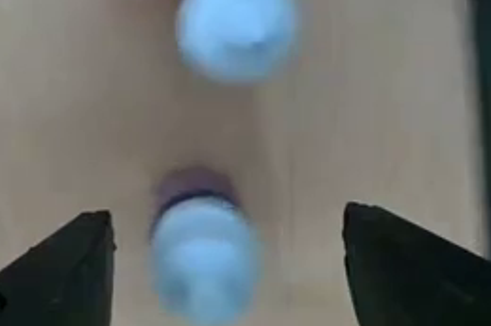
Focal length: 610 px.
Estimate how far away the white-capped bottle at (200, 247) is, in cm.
9.7
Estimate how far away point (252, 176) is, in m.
0.131
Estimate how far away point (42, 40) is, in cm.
12.7
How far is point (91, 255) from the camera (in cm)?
8.6
